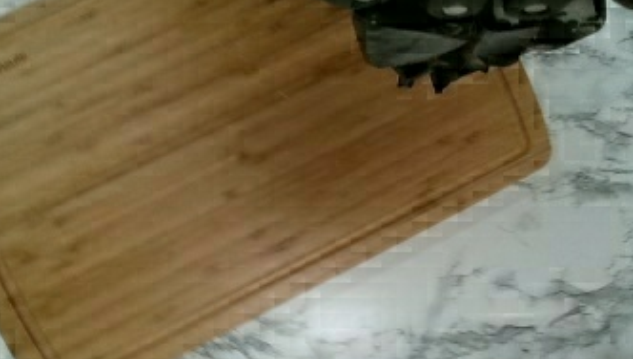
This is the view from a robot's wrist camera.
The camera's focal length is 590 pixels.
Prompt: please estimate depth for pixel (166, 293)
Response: about 41.6 centimetres

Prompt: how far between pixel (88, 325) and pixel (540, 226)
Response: about 33.5 centimetres

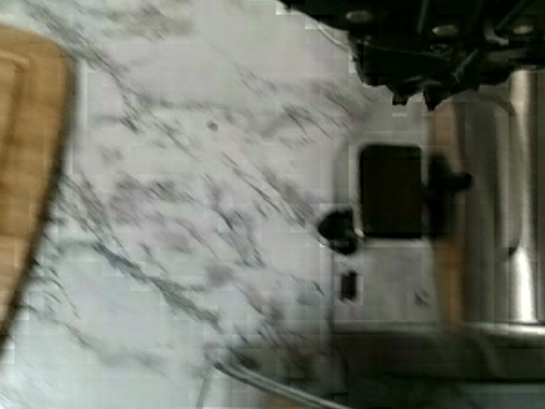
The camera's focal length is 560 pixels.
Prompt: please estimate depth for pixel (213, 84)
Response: about 37.8 centimetres

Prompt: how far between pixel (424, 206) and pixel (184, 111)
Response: about 20.5 centimetres

